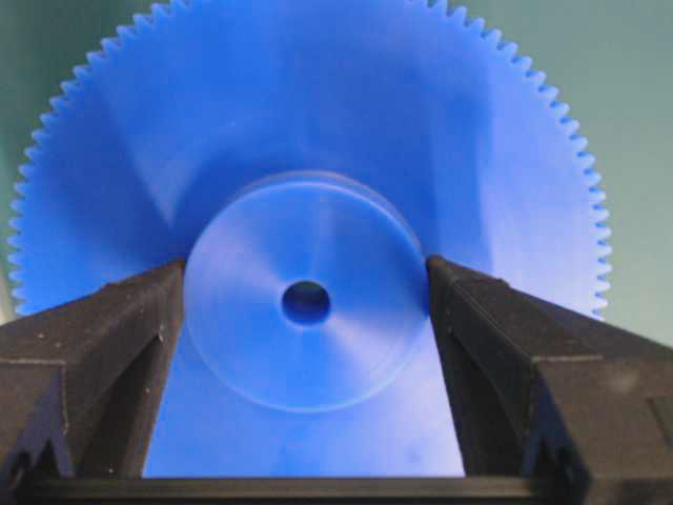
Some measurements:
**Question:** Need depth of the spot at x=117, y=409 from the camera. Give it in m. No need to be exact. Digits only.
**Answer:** 0.12

